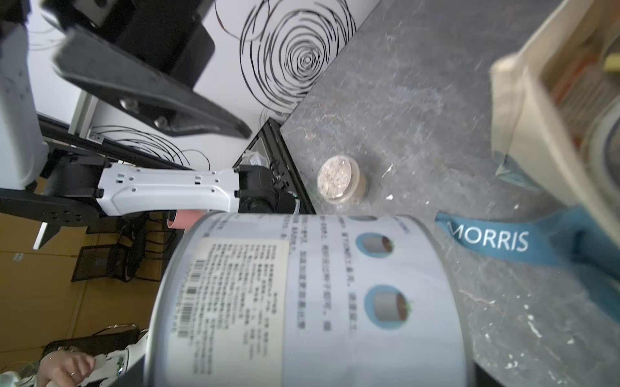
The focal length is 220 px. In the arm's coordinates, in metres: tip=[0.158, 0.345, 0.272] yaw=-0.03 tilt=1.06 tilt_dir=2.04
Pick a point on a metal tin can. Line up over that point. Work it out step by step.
Metal tin can: pixel (302, 301)
Going straight down, the gripper lands at: (305, 315)
Gap right in the image ≈ 0.027 m
Gap up in the image ≈ 0.007 m
Image right, in the arm's axes = (cos(yaw), sin(yaw)) = (cos(-0.03), sin(-0.03)) = (1.000, -0.030)
Image up, in the arm's axes = (-sin(yaw), cos(yaw)) = (0.030, 1.000)
Move = gap right × image right + gap up × image up = 0.027 × (1.000, -0.030) + 0.007 × (0.030, 1.000) = (0.027, 0.006) m
New position = tip + move = (0.158, 0.345) + (0.027, 0.006) = (0.185, 0.351) m
Distance to move = √(0.027² + 0.006²) = 0.028 m
Already lined up (within 0.02 m)? 0.028 ≥ 0.02, so no
